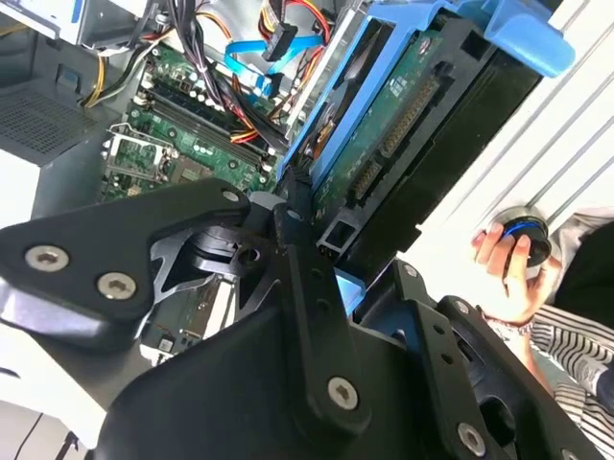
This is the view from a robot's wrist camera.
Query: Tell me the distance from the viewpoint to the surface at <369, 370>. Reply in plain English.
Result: Around 7.8 cm.
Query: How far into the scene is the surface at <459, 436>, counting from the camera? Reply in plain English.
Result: The depth is 6.5 cm.
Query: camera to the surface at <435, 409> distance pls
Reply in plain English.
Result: 6.9 cm from the camera.
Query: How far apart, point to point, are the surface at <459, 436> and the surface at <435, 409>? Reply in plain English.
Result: About 0.6 cm.
